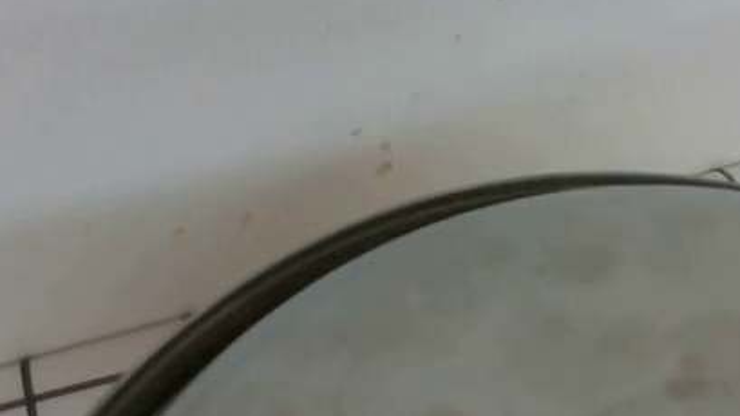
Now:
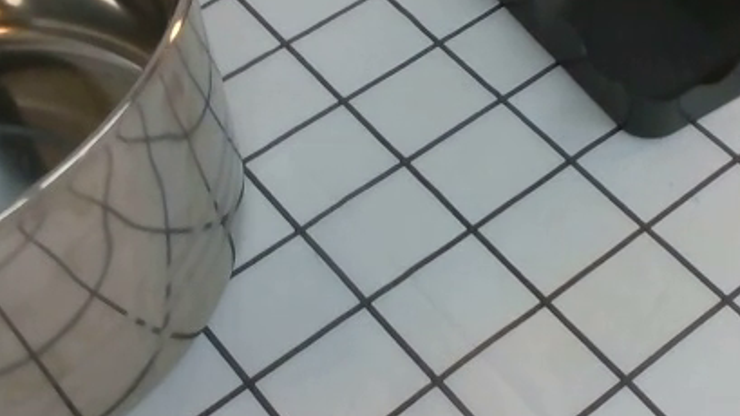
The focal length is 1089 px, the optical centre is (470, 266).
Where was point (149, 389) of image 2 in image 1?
out of view
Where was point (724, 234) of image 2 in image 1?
out of view
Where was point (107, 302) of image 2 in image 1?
out of view
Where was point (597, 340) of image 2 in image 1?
out of view
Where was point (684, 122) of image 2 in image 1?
out of view
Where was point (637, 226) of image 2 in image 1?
out of view
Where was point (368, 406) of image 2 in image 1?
out of view
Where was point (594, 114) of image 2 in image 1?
out of view
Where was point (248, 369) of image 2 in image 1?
out of view
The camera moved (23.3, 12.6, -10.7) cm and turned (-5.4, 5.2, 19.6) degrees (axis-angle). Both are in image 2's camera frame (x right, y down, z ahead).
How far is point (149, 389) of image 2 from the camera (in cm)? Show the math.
Same point in image 1: out of view, so can't triangulate
Depth ≈ 36.8 cm
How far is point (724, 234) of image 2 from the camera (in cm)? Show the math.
Same point in image 1: out of view, so can't triangulate
Depth ≈ 39.8 cm
